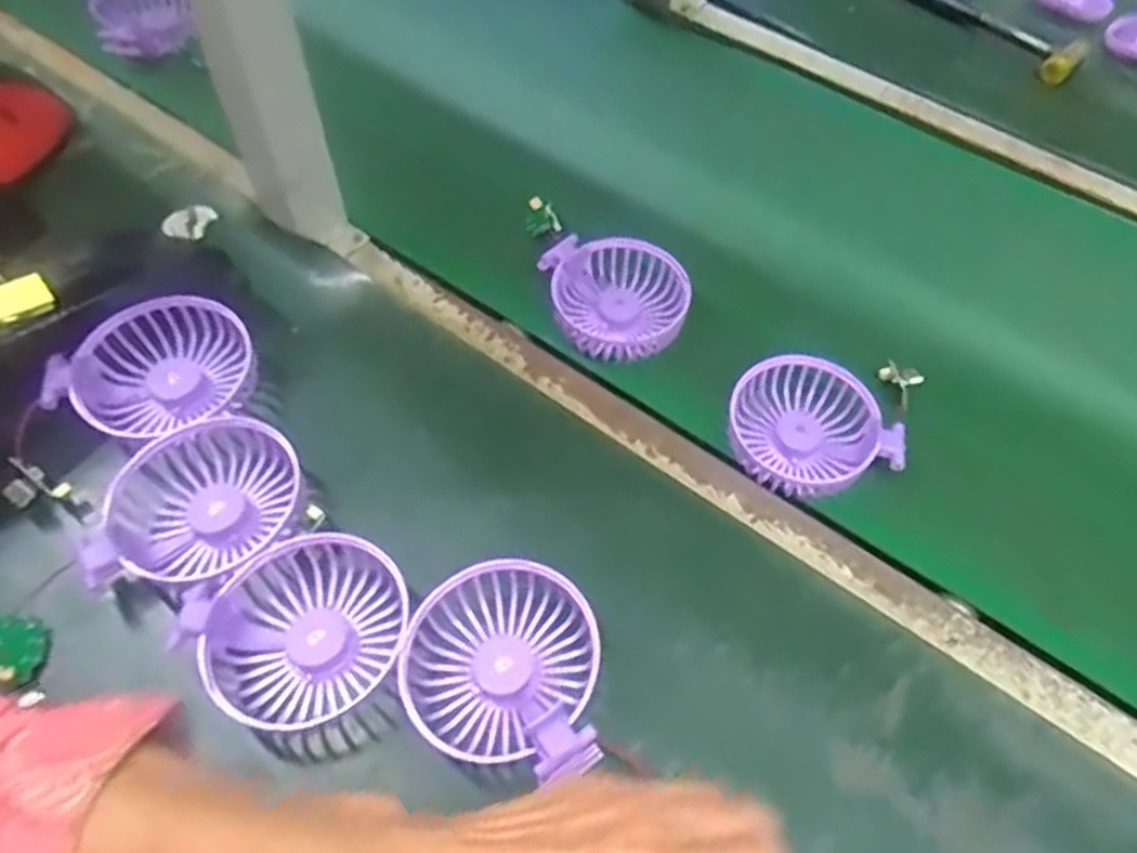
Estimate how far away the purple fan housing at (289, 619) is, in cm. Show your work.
Opposite edges: (197, 636), (404, 636)
True size ≈ 9.9 cm
Size in the image = 404 − 197 = 207 px
Focal length ≈ 810 px
Depth = focal length × true size / size in the image = 810 × 9.9 / 207 = 38.7 cm
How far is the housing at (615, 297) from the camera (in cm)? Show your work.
Opposite edges: (549, 297), (692, 297)
True size ≈ 9.5 cm
Size in the image = 692 − 549 = 143 px
Depth = focal length × true size / size in the image = 810 × 9.5 / 143 = 53.8 cm
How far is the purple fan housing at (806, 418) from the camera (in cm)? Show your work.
Opposite edges: (727, 426), (904, 426)
True size ≈ 10.7 cm
Size in the image = 904 − 727 = 177 px
Depth = focal length × true size / size in the image = 810 × 10.7 / 177 = 49.0 cm
